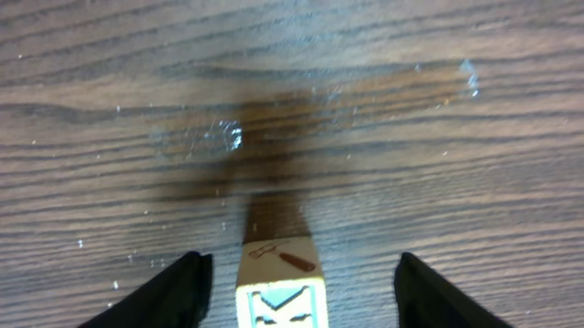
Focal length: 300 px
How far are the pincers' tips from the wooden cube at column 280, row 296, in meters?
That's about 0.010 m.

